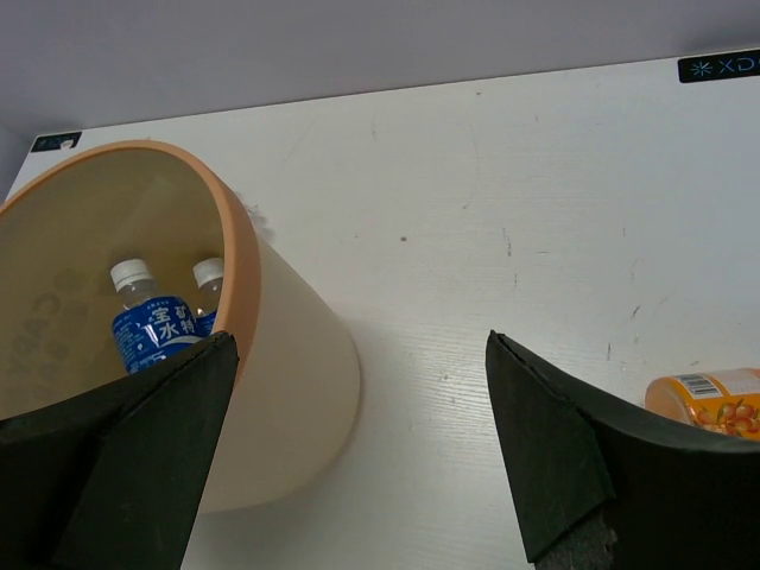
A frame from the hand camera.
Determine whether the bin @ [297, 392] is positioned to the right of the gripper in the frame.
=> No
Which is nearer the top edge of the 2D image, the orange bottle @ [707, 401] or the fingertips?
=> The fingertips
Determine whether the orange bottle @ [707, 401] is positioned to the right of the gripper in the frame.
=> Yes
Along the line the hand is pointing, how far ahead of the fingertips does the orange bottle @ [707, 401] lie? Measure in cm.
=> 5.4 centimetres
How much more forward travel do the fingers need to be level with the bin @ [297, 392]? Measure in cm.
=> 6.5 centimetres
